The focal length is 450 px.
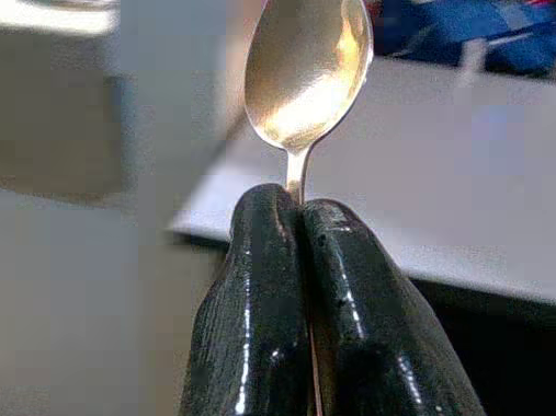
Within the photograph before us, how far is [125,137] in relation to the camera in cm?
43.3

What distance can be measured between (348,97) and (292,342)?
0.077m

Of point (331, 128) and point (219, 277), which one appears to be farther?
point (331, 128)

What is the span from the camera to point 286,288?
2.52 inches

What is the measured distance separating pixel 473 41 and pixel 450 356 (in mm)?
921

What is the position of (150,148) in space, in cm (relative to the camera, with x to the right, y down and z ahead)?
(-12.8, -6.0, 43.6)

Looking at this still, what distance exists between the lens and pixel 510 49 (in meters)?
0.852

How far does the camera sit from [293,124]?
4.75 inches

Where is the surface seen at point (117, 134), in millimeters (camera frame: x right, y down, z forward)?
(-161, -74, 433)

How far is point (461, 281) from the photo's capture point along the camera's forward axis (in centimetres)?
26.1

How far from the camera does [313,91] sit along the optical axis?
0.121 m

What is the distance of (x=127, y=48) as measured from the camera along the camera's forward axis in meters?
0.390

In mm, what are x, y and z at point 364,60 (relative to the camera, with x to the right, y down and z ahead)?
(23, -39, 116)

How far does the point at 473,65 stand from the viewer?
850 mm

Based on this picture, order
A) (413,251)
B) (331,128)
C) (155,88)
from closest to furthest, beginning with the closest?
(331,128), (413,251), (155,88)

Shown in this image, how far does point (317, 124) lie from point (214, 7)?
288 millimetres

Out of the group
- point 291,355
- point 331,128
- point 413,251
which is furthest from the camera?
point 413,251

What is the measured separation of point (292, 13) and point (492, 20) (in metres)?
0.896

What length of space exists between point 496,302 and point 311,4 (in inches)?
8.52

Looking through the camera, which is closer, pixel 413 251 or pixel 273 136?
pixel 273 136

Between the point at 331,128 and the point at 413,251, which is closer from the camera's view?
the point at 331,128

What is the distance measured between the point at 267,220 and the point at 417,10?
0.915 metres

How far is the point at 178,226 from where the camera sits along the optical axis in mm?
280
